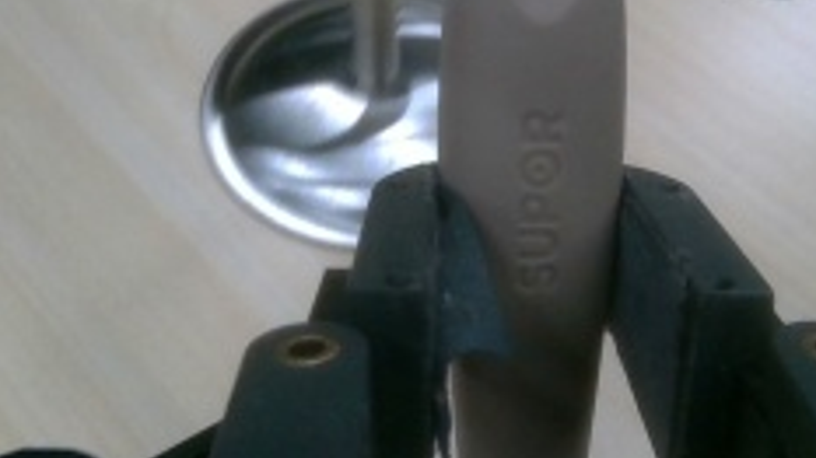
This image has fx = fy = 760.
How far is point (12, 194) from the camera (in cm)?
29.9
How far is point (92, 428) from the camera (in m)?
0.252
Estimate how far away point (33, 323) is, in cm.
27.1
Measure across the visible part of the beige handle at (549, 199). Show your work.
True size ≈ 1.9 cm
Edges: (464, 199), (618, 199)
Size in the image = 618 − 464 = 154 px
